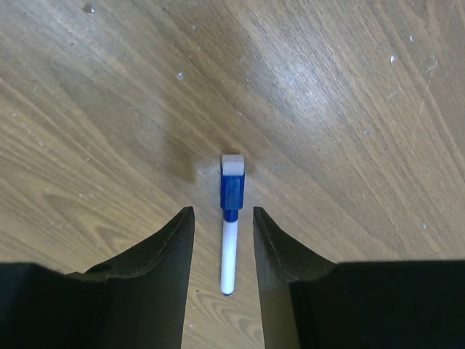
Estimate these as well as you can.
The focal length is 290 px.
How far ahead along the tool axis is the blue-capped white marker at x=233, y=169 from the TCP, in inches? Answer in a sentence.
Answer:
Ignoring sideways offset, the blue-capped white marker at x=233, y=169 is ahead of the fingertips along the gripper's pointing direction by 0.7 inches.
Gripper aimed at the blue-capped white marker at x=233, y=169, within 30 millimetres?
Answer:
Yes
